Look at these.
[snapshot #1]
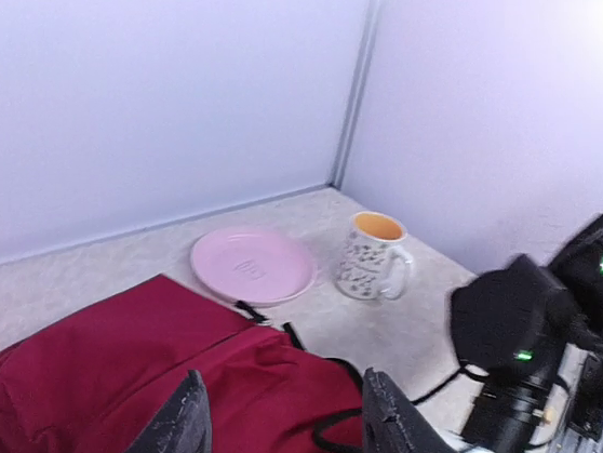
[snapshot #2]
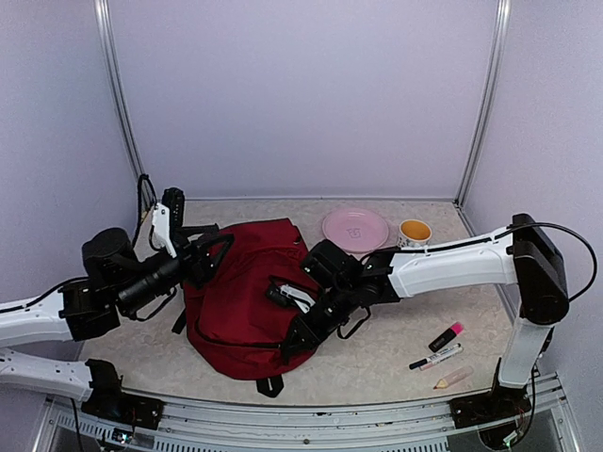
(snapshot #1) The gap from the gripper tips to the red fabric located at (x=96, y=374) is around 0.219 m.
